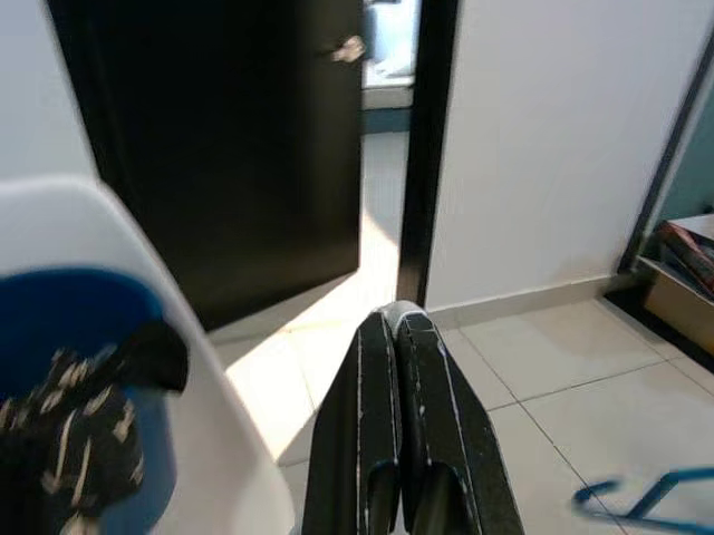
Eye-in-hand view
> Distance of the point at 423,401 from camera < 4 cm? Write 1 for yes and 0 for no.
0
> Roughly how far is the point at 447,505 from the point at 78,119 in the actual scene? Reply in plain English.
Around 108.7 cm.
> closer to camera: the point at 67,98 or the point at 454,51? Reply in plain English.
The point at 67,98.
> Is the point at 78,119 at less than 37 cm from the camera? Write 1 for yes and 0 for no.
0
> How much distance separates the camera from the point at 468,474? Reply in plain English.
Approximately 6.4 cm.
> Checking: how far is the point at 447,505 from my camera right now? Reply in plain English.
Roughly 6.3 cm.
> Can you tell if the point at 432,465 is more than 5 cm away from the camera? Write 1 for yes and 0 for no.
1
